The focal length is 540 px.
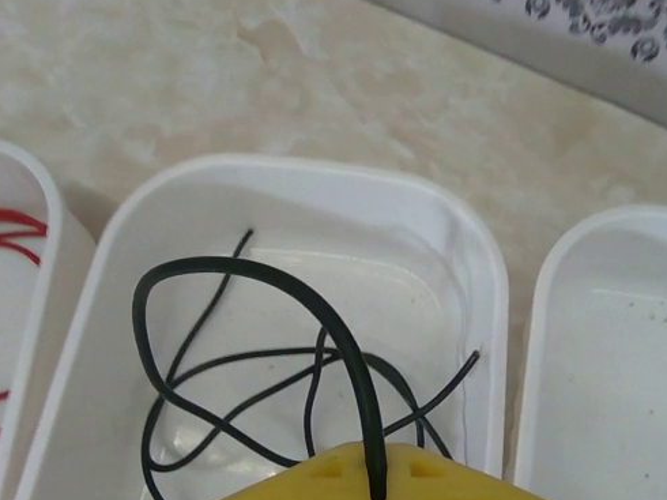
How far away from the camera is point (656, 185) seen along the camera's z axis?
284mm

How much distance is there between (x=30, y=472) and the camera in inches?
7.44

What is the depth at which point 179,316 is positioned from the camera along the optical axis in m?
0.26

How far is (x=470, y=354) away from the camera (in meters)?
0.22

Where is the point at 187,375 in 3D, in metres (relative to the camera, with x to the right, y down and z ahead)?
(-0.069, 0.060, 0.257)

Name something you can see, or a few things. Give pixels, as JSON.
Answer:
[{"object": "black cable", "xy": [342, 333]}]

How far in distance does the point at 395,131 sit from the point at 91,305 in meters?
0.18

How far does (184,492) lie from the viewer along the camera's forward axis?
23.9 centimetres

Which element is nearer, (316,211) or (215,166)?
(215,166)

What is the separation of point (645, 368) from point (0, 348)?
1.037 ft

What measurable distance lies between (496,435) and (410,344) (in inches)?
3.15

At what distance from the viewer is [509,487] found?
0.07m

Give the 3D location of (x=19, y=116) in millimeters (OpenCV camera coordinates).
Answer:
(-185, -78, 329)

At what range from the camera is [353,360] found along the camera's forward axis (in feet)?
0.29

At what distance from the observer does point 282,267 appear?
0.28 meters

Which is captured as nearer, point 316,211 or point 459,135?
point 316,211

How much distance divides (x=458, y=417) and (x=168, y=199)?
0.520 ft

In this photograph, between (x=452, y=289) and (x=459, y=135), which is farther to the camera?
(x=459, y=135)
